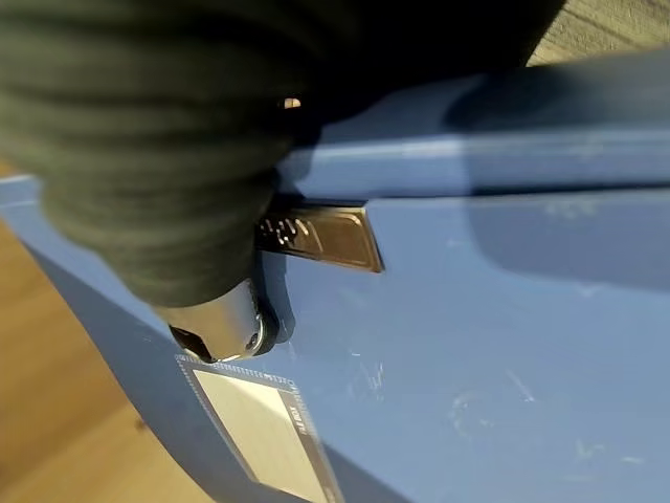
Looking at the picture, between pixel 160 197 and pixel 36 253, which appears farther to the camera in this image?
pixel 36 253

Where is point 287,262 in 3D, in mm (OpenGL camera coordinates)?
(-9, 1, -86)

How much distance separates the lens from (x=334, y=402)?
109 millimetres

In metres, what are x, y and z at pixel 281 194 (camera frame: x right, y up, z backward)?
(-0.009, 0.017, -0.075)

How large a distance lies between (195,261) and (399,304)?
47mm

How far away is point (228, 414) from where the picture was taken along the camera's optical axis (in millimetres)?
144

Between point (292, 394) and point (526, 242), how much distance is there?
0.09 meters

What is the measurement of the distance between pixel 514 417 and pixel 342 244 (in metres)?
0.06

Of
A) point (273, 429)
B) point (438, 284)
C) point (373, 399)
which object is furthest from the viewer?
point (273, 429)

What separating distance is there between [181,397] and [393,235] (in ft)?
0.46

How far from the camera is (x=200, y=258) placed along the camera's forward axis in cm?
7.0

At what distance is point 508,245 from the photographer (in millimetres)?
65

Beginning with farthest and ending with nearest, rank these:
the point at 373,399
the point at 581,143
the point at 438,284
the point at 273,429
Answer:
the point at 273,429 → the point at 373,399 → the point at 438,284 → the point at 581,143

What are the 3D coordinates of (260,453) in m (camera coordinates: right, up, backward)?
(-0.028, -0.086, -0.151)

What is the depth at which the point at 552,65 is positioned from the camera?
6.0 centimetres

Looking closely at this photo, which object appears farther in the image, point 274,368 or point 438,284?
point 274,368

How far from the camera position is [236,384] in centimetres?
12.9

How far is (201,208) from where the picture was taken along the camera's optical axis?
2.44 inches

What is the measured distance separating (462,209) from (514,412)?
52mm

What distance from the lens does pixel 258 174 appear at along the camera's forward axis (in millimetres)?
66

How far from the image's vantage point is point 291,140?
6.9cm

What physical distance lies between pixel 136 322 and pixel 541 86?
15.0 centimetres

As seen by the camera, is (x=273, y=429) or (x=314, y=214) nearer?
(x=314, y=214)
